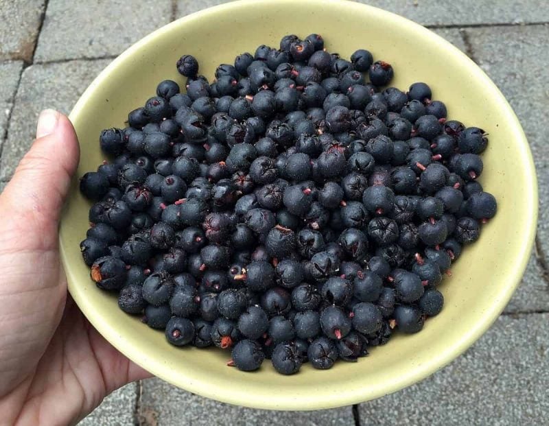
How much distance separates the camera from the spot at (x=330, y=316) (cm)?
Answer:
31.5 centimeters
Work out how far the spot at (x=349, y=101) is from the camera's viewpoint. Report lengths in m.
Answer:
0.355 meters
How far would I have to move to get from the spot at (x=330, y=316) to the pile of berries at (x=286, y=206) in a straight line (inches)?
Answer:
1.9 inches
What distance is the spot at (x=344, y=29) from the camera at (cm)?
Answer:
37.5 centimeters
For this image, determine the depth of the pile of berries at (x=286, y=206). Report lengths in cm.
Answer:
32.9 centimeters
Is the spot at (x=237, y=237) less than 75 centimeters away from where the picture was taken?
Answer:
Yep
